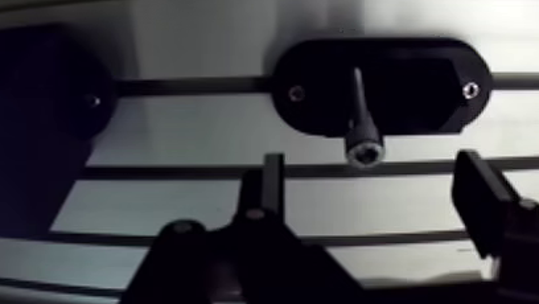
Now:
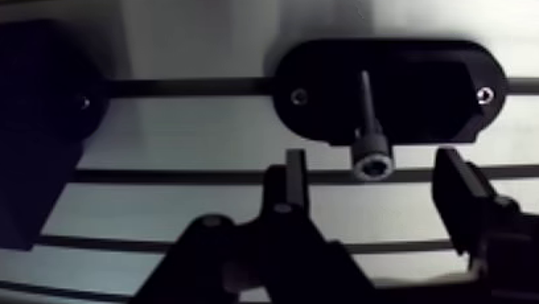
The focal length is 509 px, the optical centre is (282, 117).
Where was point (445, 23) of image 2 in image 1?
[432, 22]
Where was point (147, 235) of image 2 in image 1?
[151, 231]
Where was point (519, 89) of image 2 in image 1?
[504, 84]
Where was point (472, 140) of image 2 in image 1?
[457, 131]
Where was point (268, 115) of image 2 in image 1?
[268, 111]
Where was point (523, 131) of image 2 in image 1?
[510, 125]
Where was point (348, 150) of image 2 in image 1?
[341, 142]
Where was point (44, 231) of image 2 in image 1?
[53, 228]
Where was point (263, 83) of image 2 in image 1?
[262, 82]
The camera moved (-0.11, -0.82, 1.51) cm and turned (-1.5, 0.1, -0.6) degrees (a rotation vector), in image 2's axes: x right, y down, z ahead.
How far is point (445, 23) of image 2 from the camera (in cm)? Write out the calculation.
In image 1: (432, 22)
Lens distortion: too large to triangulate
Depth by eye ≈ 20.5 cm
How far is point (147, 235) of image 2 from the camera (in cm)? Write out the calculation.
In image 1: (151, 231)
Lens distortion: too large to triangulate
Depth by eye ≈ 27.1 cm
